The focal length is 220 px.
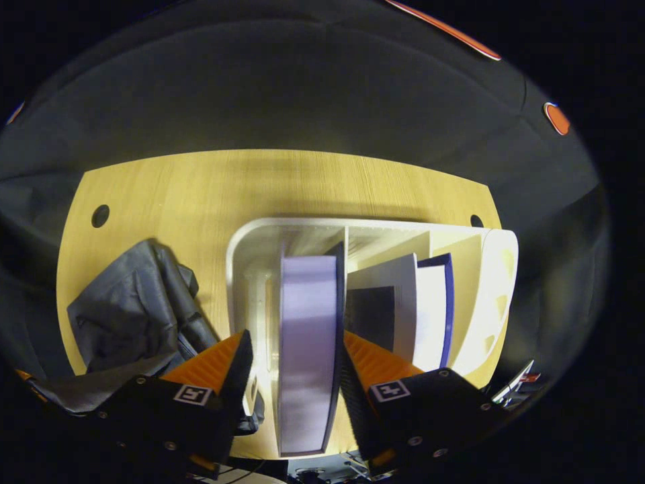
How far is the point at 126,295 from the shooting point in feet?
0.678

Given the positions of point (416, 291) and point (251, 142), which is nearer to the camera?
point (416, 291)

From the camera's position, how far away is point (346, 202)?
1.251 feet

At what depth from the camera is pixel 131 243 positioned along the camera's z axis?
0.908ft

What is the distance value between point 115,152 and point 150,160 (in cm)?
9.4

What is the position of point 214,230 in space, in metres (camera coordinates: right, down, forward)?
(-0.177, -0.023, 0.324)

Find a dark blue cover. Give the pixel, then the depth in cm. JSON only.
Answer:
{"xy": [449, 309], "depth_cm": 10.6}

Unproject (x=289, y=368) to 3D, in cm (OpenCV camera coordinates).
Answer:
(-1.5, 8.1, 10.1)

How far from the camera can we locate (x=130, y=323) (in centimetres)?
19.6

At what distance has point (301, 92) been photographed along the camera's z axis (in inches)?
8.37

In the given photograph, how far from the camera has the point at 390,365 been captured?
0.301 ft

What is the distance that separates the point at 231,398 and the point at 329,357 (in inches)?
2.41

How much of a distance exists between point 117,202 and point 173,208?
0.156 meters

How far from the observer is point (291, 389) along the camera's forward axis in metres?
0.096

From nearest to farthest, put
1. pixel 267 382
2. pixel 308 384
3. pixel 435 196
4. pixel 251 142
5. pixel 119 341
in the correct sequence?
pixel 308 384, pixel 119 341, pixel 267 382, pixel 251 142, pixel 435 196

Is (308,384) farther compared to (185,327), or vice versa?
(185,327)

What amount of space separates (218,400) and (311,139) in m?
0.404

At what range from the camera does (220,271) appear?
0.310 meters
